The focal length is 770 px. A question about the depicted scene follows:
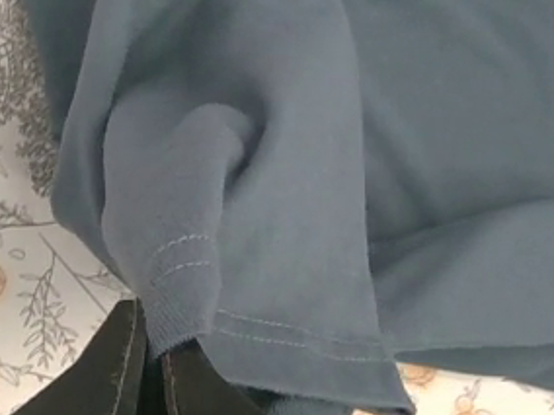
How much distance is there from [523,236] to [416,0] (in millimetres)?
131

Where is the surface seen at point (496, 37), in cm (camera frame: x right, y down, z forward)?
(10.9, -8.6, 41.2)

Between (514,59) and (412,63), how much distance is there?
5.7 cm

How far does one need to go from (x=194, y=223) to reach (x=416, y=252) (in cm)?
24.4

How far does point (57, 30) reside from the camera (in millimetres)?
331

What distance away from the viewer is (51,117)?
0.333 meters

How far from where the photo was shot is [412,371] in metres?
0.397

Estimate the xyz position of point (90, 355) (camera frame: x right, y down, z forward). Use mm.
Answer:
(-28, 22, 111)

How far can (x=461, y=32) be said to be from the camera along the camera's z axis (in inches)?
15.94

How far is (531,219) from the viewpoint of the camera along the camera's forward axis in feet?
1.367

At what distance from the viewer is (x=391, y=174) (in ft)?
1.285

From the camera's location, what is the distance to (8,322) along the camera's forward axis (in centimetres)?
32.7

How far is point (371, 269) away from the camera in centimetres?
38.0

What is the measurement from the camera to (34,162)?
331 millimetres

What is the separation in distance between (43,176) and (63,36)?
0.063 metres

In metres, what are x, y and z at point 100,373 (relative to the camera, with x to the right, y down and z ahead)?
(-0.024, 0.023, 0.103)

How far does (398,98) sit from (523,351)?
0.479 ft
